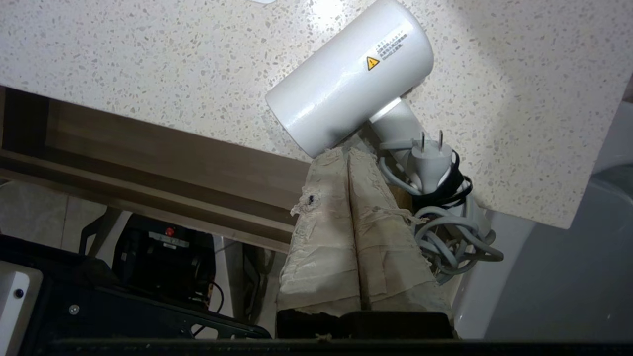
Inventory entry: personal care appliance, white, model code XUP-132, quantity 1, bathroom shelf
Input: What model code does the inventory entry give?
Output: XUP-132
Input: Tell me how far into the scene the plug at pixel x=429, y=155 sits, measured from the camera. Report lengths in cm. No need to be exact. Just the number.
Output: 24
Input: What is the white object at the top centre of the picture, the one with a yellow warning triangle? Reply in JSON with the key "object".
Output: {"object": "hair dryer"}
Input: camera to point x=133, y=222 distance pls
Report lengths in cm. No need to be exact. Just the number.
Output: 103
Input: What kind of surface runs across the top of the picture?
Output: A pale speckled countertop
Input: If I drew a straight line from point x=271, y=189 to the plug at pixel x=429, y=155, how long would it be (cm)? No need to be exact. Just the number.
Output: 73
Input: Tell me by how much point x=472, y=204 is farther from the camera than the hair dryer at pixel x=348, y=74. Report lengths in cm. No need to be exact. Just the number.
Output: 4
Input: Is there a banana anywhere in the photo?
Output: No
